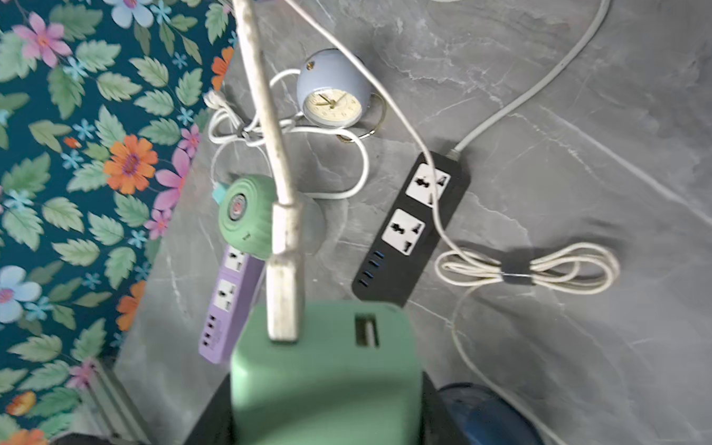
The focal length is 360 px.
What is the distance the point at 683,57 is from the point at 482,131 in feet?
0.504

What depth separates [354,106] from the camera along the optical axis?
401 mm

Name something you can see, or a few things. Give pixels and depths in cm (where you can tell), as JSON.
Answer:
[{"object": "green charger block", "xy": [325, 408], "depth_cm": 7.3}, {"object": "black power strip", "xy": [411, 228], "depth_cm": 35.8}, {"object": "white cord", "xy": [265, 100]}, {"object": "pale blue clock", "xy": [333, 89], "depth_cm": 37.8}, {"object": "table among coiled white cables", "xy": [553, 335]}]

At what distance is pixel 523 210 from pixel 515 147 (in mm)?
58

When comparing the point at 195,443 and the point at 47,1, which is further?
the point at 47,1

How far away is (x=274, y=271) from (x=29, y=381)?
0.807 meters

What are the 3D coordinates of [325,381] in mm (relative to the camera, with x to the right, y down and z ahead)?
(-6, 29, 72)

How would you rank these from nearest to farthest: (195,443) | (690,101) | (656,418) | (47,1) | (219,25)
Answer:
1. (195,443)
2. (656,418)
3. (690,101)
4. (47,1)
5. (219,25)

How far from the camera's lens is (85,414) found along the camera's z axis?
2.084 ft

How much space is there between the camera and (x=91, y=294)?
0.634m

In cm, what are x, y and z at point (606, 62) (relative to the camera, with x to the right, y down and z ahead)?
(21.9, -13.4, 33.2)

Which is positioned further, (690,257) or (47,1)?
(47,1)

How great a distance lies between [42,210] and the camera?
0.536 metres

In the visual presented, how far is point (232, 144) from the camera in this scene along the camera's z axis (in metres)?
0.588

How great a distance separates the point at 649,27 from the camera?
0.321 m

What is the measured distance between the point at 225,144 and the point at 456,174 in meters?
0.405

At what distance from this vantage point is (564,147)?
1.099 ft

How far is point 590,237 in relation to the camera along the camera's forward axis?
314mm
